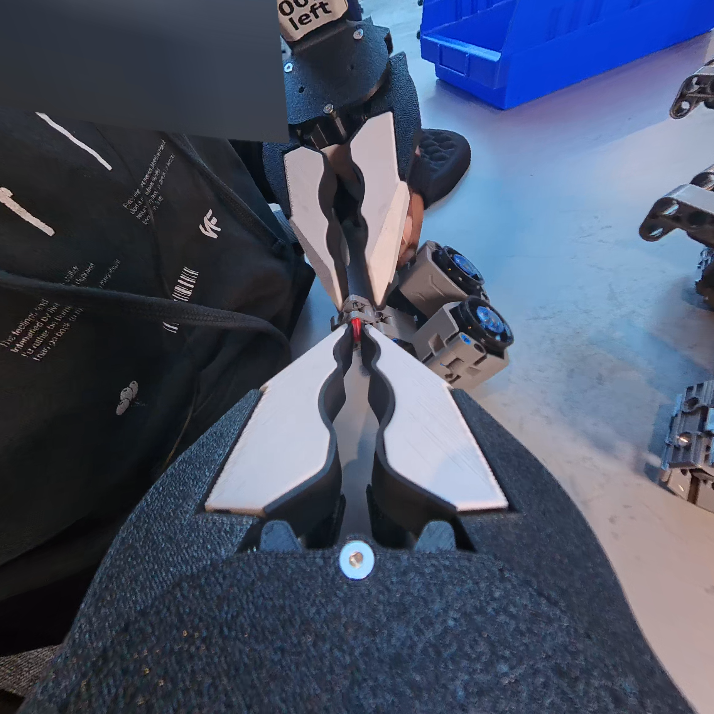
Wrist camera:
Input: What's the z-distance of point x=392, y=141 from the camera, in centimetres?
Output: 16.3
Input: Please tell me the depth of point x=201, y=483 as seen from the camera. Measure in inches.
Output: 2.7
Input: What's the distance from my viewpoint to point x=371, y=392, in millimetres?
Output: 115
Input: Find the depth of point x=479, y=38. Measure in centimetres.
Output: 45.5
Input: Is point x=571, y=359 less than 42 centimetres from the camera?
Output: Yes
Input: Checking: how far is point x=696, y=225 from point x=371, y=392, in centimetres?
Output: 11.1
